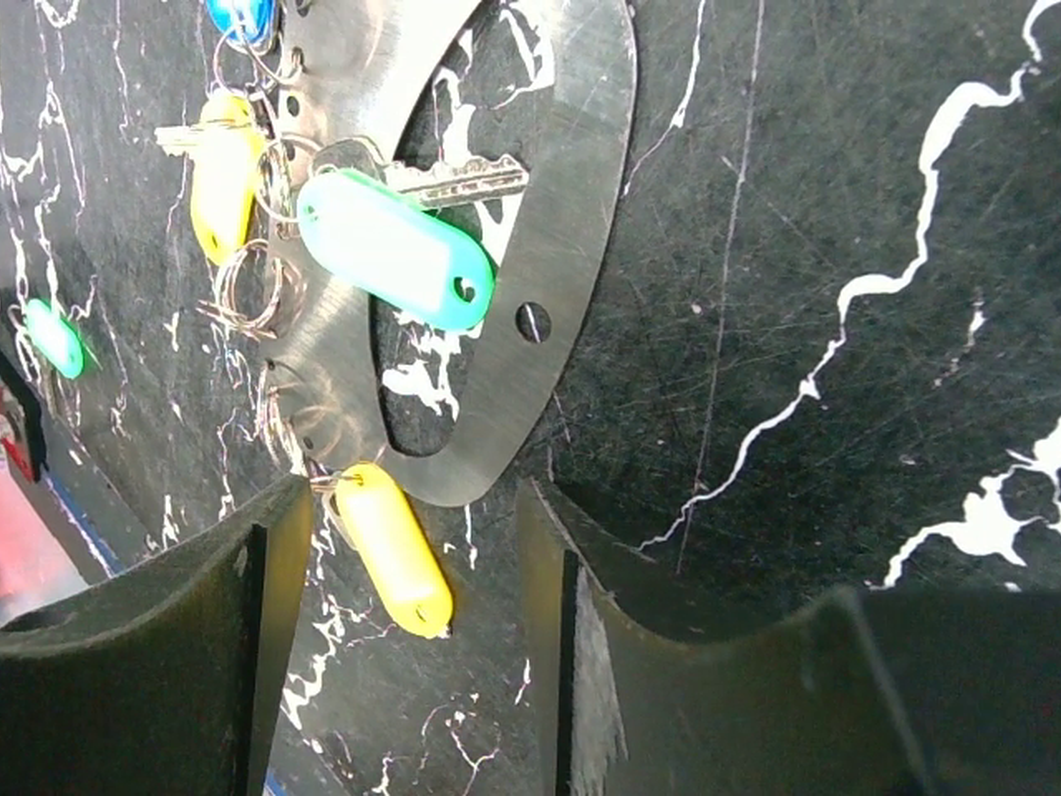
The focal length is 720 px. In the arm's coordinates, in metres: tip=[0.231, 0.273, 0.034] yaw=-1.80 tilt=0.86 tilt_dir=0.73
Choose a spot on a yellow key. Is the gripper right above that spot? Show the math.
Yellow key: at (224, 141)
Where the gripper would land: (470, 457)
Error right in the picture ≈ -0.076 m
Error up in the picture ≈ 0.063 m
Picture right, in the arm's axes = (cos(yaw), sin(yaw)) = (cos(-1.80), sin(-1.80)) = (-0.227, -0.974)
Picture up, in the arm's axes = (-sin(yaw), cos(yaw)) = (0.974, -0.227)
Move = error right × picture right + error up × picture up = -0.076 × (-0.227, -0.974) + 0.063 × (0.974, -0.227) = (0.079, 0.060) m
Goal = tip + move = (0.231, 0.273) + (0.079, 0.060) = (0.310, 0.333) m
Distance to move = √(0.079² + 0.060²) = 0.099 m
Lined up (within 0.02 m)? 0.099 ≥ 0.02, so no
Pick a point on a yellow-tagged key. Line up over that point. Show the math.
Yellow-tagged key: at (380, 521)
Where the gripper would land: (470, 457)
Error right in the picture ≈ -0.027 m
Error up in the picture ≈ -0.027 m
Picture right, in the arm's axes = (cos(yaw), sin(yaw)) = (cos(-1.80), sin(-1.80)) = (-0.227, -0.974)
Picture up, in the arm's axes = (-sin(yaw), cos(yaw)) = (0.974, -0.227)
Move = error right × picture right + error up × picture up = -0.027 × (-0.227, -0.974) + (-0.027) × (0.974, -0.227) = (-0.020, 0.032) m
Goal = tip + move = (0.231, 0.273) + (-0.020, 0.032) = (0.211, 0.305) m
Distance to move = √((-0.020)² + 0.032²) = 0.038 m
Already lined up (within 0.02 m)? 0.038 ≥ 0.02, so no
